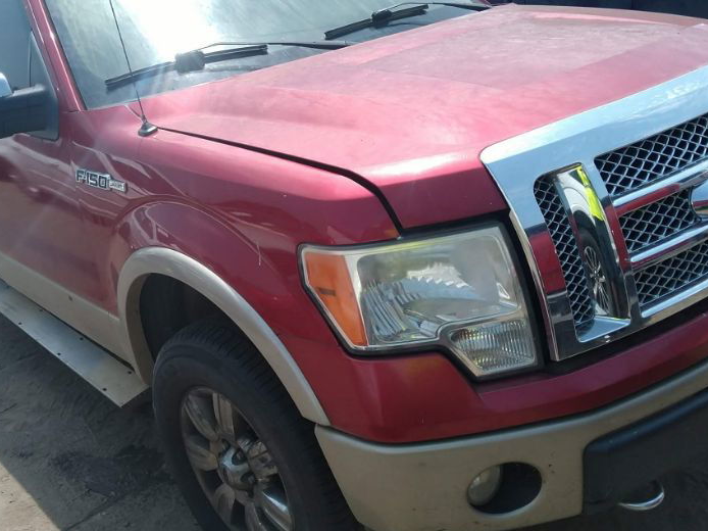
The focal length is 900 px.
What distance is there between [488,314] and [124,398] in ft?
5.02

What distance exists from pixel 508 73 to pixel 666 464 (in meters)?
1.03

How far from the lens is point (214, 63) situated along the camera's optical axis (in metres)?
2.90

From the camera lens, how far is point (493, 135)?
1996mm

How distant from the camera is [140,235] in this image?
2525 millimetres

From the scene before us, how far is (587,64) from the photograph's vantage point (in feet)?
7.65

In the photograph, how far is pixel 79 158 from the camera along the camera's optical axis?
2.80 metres

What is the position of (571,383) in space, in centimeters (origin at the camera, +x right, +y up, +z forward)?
(46, -25, 193)

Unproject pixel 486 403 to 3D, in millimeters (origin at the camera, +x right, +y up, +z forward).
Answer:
(277, -290, 1924)

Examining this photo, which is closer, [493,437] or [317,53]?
[493,437]

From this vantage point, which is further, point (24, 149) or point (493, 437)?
point (24, 149)

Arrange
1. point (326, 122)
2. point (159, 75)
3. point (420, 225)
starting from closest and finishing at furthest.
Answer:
1. point (420, 225)
2. point (326, 122)
3. point (159, 75)

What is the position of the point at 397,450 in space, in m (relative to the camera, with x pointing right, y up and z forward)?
(0.09, -0.40, 1.95)

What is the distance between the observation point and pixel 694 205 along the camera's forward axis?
2.10 meters

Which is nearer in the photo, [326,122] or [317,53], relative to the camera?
[326,122]

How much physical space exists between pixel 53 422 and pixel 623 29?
2.76 meters

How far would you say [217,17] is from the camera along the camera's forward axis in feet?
9.94

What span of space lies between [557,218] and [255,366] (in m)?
0.82

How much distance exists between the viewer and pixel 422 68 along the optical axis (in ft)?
8.32

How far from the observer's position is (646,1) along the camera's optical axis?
5328 millimetres

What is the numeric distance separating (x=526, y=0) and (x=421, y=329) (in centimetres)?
457

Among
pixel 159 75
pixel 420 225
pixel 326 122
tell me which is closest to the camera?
pixel 420 225

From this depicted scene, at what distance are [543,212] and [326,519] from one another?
0.91 m
